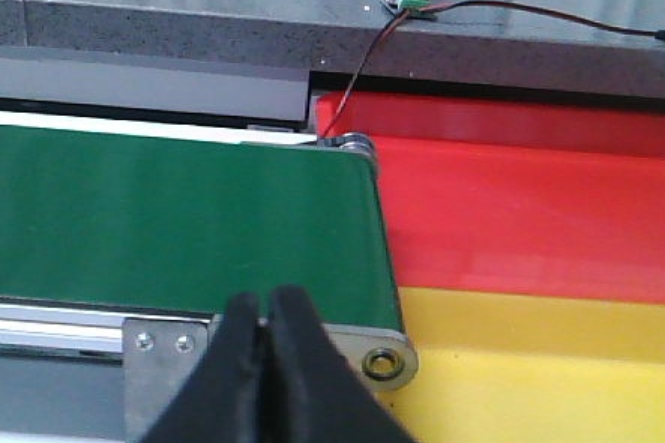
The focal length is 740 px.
The displacement from the fingertips to the adjoining yellow plastic tray @ 575,410 in the end-effector frame is 0.142 m to the right, 0.165 m down and 0.184 m forward.
